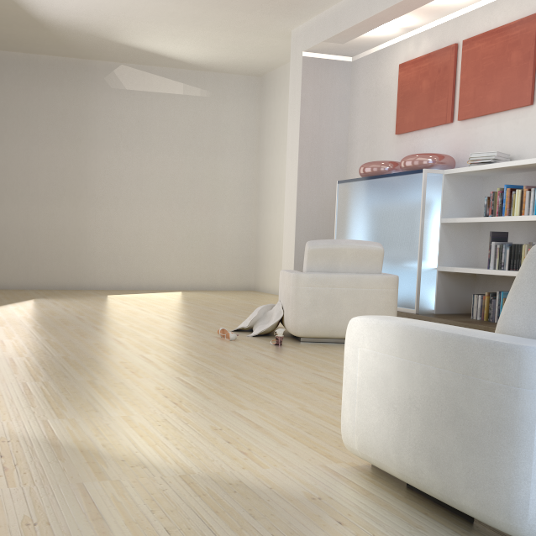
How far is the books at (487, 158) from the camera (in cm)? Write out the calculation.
Opposite edges: (468, 157), (510, 158)
Real size ≈ 38.7 cm
Size in pixels = √((510 - 468)² + (158 - 157)²) = 42 px
Focal length ≈ 750 px
Depth = focal length · real size / size in pixels = 750 · 38.7 / 42 = 691.1 cm
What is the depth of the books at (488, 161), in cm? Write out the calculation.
Opposite edges: (467, 162), (509, 161)
Real size ≈ 38.5 cm
Size in pixels = √((509 - 467)² + (162 - 161)²) = 42 px
Depth = focal length · real size / size in pixels = 750 · 38.5 / 42 = 687.5 cm
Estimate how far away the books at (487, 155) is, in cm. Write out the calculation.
Opposite edges: (469, 155), (509, 155)
Real size ≈ 37.0 cm
Size in pixels = 509 - 469 = 40 px
Depth = focal length · real size / size in pixels = 750 · 37.0 / 40 = 693.8 cm
